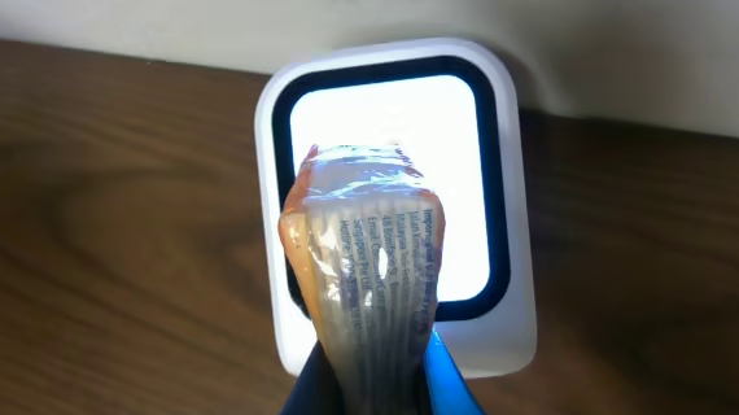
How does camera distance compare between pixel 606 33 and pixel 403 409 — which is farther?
pixel 606 33

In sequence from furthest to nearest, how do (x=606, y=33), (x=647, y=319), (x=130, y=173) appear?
(x=130, y=173), (x=647, y=319), (x=606, y=33)

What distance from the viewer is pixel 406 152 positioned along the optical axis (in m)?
0.135

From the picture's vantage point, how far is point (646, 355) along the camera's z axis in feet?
0.592

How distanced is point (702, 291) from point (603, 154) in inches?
2.94

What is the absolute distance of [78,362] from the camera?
215 mm

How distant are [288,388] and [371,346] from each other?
148mm

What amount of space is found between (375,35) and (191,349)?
0.177 meters

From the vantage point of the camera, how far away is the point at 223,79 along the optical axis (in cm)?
25.6

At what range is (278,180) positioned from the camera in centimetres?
14.0

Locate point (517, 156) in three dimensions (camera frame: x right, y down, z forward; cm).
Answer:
(4.6, -1.6, 13.1)

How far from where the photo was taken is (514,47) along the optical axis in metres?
0.181

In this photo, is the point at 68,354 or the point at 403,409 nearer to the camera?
the point at 403,409

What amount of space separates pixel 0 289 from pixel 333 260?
0.868 feet

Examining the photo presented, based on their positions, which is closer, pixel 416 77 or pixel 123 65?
pixel 416 77

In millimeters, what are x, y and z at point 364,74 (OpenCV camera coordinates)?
(-1, -43, 136)

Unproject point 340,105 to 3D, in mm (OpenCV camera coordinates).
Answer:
(-10, -33, 138)

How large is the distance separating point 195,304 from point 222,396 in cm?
4.8

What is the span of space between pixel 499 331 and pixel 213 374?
0.144m

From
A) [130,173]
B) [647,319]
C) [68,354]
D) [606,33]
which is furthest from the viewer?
[130,173]

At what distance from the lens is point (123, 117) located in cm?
25.8

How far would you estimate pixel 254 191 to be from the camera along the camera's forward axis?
230 mm

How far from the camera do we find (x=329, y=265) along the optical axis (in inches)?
2.66
